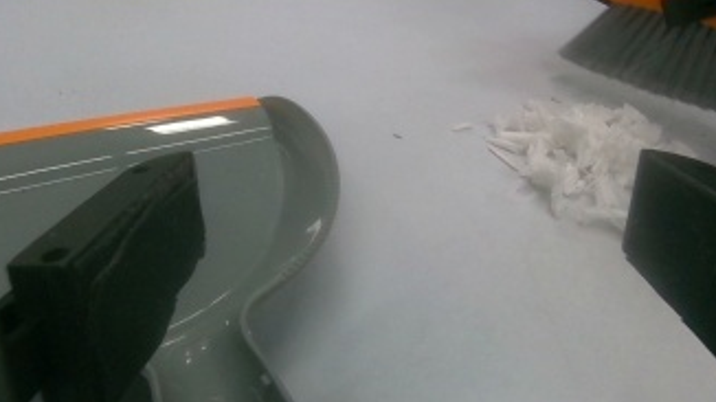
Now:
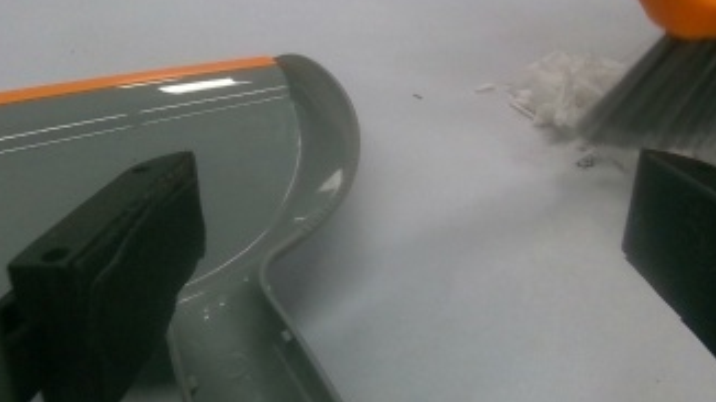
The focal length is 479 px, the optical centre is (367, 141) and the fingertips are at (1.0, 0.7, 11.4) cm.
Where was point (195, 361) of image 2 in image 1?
out of view
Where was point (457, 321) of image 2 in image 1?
[433, 360]
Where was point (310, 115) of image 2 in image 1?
[292, 155]
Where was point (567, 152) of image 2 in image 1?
[543, 190]
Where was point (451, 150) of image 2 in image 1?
[429, 189]
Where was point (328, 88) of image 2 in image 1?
[308, 129]
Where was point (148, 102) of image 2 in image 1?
[133, 143]
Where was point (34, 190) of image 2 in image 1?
[24, 231]
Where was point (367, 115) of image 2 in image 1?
[347, 155]
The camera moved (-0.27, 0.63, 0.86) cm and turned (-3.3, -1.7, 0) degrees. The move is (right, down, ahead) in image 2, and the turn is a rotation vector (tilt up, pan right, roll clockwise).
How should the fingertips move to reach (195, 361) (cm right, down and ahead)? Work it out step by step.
Same point in image 1: out of view, so can't triangulate
Depth: about 11.9 cm
Right of the camera = (x - centre x) * depth / focal length = (195 - 367) * 11.9 / 479 = -4.3 cm
Down from the camera = (y - centre y) * depth / focal length = (361 - 141) * 11.9 / 479 = 5.5 cm
Offset = (right, down, depth) - fingertips = (-4.3, 5.5, 11.9) - (1.0, 0.7, 11.4) = (-5.3, 4.8, 0.5) cm
Between the fingers? no
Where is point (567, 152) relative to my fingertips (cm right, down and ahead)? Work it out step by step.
Same point in image 1: (543, 190)
Lens distortion: small
Without the rotation = (543, 190) rotated by (3.3, 1.7, 0) degrees = (559, 163)
Parallax in y = 163 - 152 = 11 px
Pixels from centre = 163 - 141 = 22 px
Depth = (focal length * move down - pixels from centre * move ahead) / parallax = (479 * 0.63 - 22 * 0.86) / 11 = (301.77 - 18.92) / 11 = 282.85 / 11 = 25.7 cm
Right of the camera = (x - centre x) * depth / focal length = (567 - 367) * 25.7 / 479 = 10.7 cm
Down from the camera = (y - centre y) * depth / focal length = (152 - 141) * 25.7 / 479 = 0.6 cm
Offset = (right, down, depth) - fingertips = (10.7, 0.6, 25.7) - (1.0, 0.7, 11.4) = (9.7, -0.1, 14.3) cm
Between the fingers? no
